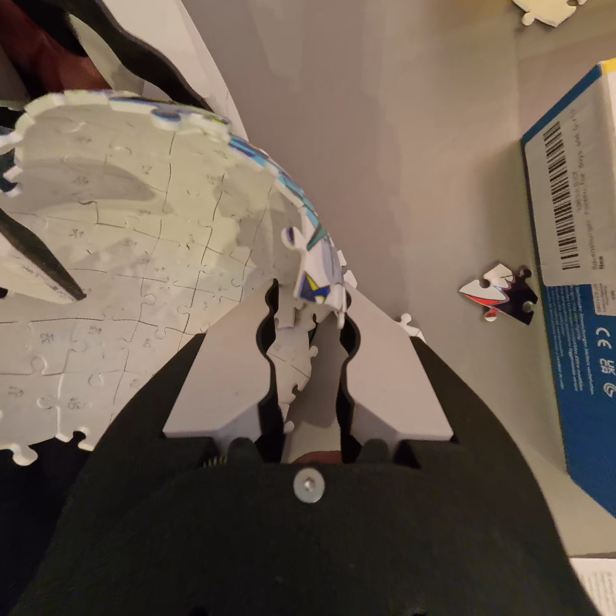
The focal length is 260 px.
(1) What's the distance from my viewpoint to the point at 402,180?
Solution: 15.2 centimetres
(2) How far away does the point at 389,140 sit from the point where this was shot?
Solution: 15.3 centimetres
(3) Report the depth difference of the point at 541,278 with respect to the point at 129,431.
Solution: 8.0 centimetres
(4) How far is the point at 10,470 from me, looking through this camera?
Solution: 15.2 centimetres
